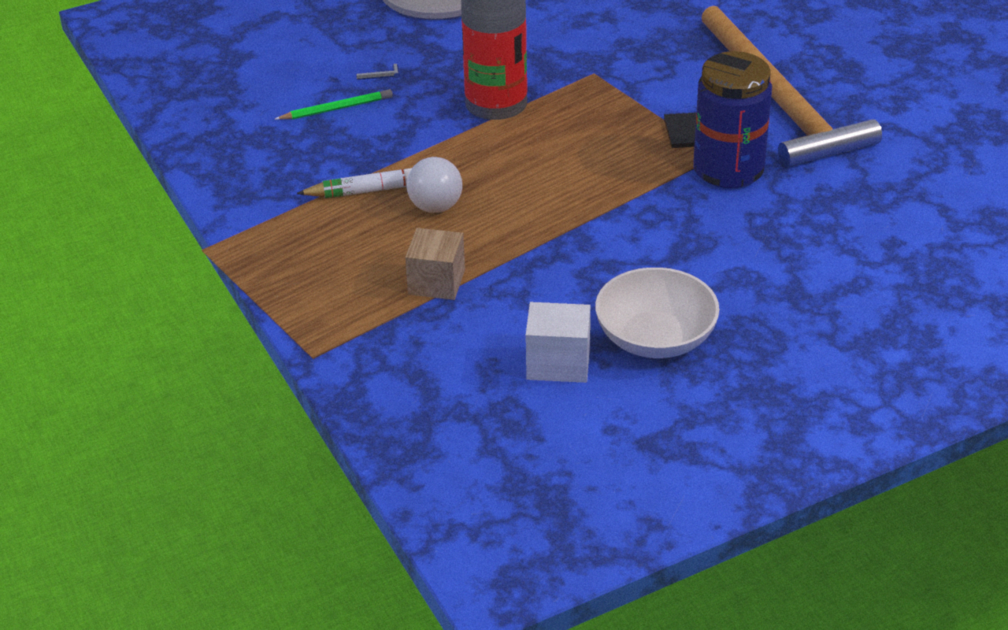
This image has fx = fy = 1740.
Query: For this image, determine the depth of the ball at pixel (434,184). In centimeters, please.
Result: Approx. 174 centimeters
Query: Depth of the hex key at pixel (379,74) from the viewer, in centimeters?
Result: Approx. 198 centimeters
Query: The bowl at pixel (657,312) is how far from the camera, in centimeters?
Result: Approx. 165 centimeters
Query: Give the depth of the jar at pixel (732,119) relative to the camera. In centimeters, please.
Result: Approx. 174 centimeters
